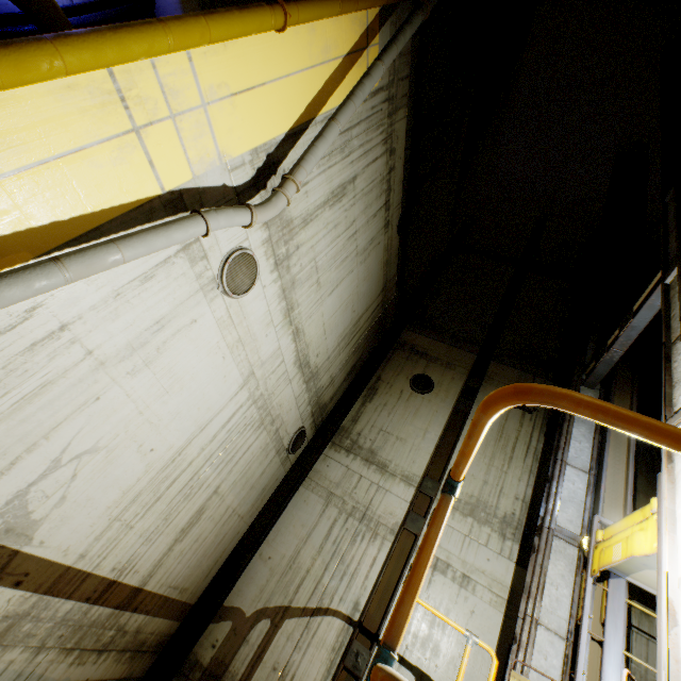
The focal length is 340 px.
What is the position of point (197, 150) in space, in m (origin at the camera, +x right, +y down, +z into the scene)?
(-1.74, -2.31, 4.14)

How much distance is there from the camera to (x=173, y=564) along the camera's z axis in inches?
262

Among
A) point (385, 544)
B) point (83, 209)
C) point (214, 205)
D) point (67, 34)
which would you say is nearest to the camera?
point (67, 34)

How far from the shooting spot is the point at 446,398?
11383 mm

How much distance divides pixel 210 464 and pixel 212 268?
3822mm

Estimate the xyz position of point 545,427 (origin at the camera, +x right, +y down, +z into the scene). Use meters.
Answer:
(6.29, 2.66, 10.45)

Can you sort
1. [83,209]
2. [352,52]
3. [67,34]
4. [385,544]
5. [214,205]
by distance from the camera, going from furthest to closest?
1. [385,544]
2. [352,52]
3. [214,205]
4. [83,209]
5. [67,34]

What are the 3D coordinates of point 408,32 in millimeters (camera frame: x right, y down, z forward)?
(1174, -5354, 5918)

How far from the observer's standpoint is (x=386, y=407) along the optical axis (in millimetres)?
11312

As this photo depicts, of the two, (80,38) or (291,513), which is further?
(291,513)

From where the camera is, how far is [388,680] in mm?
854

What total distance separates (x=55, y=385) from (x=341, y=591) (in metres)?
7.58

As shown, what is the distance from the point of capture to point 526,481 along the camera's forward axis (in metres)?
9.41

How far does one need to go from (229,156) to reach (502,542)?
33.0ft

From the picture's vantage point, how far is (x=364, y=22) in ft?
19.6

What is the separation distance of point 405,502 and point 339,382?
393cm

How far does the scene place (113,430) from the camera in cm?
447

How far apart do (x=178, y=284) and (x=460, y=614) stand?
8.90 m

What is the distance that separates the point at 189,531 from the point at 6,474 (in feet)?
13.1

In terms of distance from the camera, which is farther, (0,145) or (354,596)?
(354,596)

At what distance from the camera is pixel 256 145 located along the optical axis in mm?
4879

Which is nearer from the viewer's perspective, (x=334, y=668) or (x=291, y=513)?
(x=334, y=668)

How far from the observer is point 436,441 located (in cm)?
1038
